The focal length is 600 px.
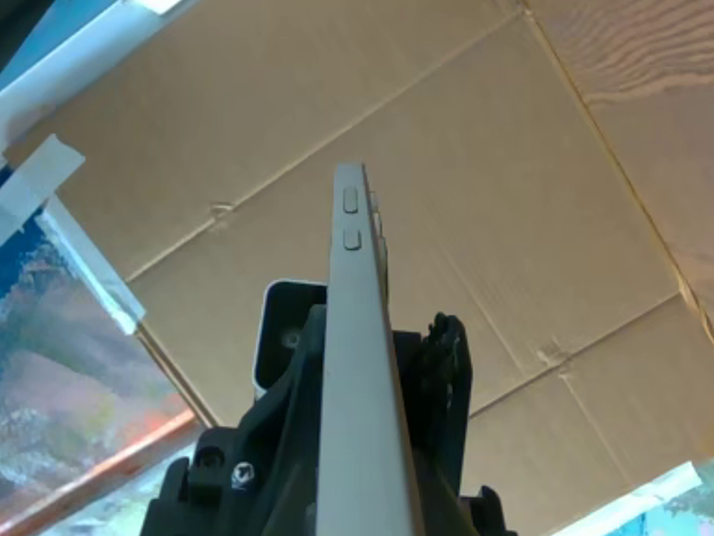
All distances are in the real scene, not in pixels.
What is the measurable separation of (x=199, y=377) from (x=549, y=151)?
0.494 m

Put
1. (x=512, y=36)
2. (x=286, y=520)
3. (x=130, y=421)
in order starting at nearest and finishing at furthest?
1. (x=286, y=520)
2. (x=512, y=36)
3. (x=130, y=421)

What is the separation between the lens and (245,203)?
2.281ft

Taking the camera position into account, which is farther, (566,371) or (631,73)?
(566,371)

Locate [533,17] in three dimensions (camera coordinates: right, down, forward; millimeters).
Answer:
(187, -267, 646)

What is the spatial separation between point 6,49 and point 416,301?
1.798 ft

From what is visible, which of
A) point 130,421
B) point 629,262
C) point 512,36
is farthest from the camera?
point 130,421

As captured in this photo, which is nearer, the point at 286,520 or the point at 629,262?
the point at 286,520

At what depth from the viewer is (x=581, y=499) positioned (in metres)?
0.779

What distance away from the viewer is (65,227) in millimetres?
709

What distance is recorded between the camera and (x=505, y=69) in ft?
2.165

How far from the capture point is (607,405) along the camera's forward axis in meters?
0.752

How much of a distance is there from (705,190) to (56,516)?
2.825ft

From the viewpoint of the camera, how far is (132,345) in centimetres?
74.0

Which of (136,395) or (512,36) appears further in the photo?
(136,395)

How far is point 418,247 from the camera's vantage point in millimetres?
710

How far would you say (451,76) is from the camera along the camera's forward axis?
66.2cm

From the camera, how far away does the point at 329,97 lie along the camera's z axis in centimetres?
66.8

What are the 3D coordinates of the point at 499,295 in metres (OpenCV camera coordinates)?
(0.170, 0.033, 0.723)

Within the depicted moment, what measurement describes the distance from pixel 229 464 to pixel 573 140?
24.71 inches

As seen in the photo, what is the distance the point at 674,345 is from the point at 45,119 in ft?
2.591

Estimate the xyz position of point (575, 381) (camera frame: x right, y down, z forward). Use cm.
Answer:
(27.1, 14.0, 74.7)

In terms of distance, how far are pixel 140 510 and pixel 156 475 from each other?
6.0 cm
